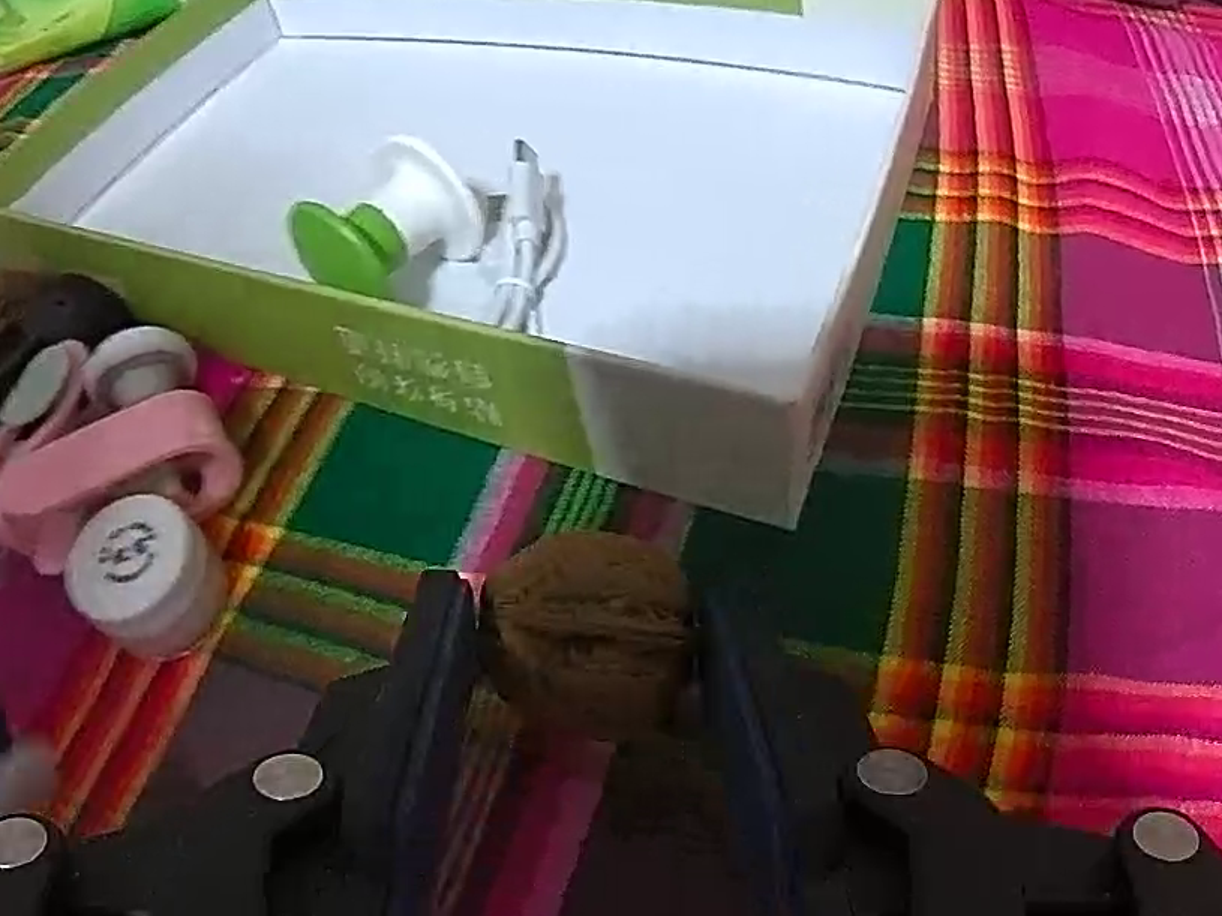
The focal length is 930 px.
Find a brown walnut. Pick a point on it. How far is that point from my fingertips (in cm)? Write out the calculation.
Where the fingertips would meet: pixel (585, 621), depth ~ 12.9 cm
Brown walnut: pixel (591, 637), depth ~ 11.1 cm
Ahead = object depth - fingertip depth = 11.1 - 12.9 = -1.8 cm
Right of the fingertips ~ 0.1 cm
Down from the fingertips ~ -0.3 cm
Total distance = sqrt(ahead**2 + right**2 + down**2) = sqrt((-1.8)**2 + 0.1**2 + (-0.3)**2) = 1.8 cm
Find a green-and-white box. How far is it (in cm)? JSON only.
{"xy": [703, 398], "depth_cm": 13.8}
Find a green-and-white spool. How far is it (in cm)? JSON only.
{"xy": [381, 218], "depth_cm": 19.1}
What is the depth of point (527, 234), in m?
0.209
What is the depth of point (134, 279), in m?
0.198
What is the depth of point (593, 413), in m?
0.154
